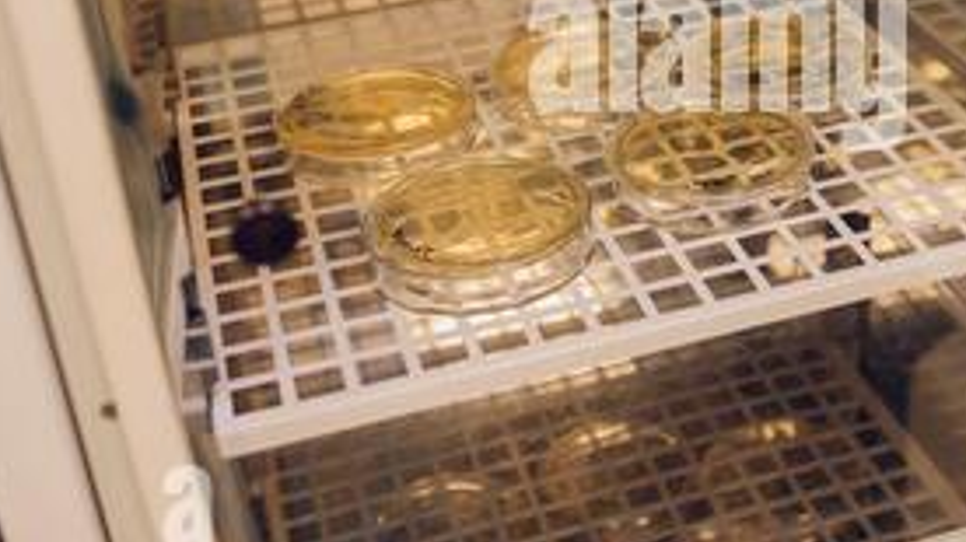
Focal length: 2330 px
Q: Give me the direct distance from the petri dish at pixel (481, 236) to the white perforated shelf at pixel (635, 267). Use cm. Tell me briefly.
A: Best guess: 6.7 centimeters.
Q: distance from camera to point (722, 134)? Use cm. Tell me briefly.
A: Roughly 105.6 centimeters.
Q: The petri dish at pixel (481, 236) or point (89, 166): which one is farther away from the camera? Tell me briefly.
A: The petri dish at pixel (481, 236) is the more distant one.
